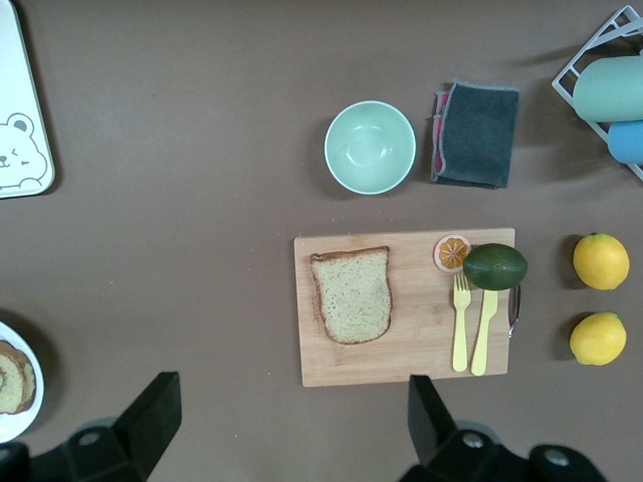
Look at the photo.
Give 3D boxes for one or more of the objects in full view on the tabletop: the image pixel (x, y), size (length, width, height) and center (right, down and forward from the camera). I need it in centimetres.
folded dark cloth: [473, 126]; [13.9, 11.5, 3.6]; [21.3, -14.8, 54.1] cm
mint green bowl: [370, 147]; [11.8, 11.7, 4.7]; [6.4, -12.6, 53.5] cm
yellow lemon: [601, 261]; [8.1, 6.2, 5.4]; [40.4, 2.9, 56.8] cm

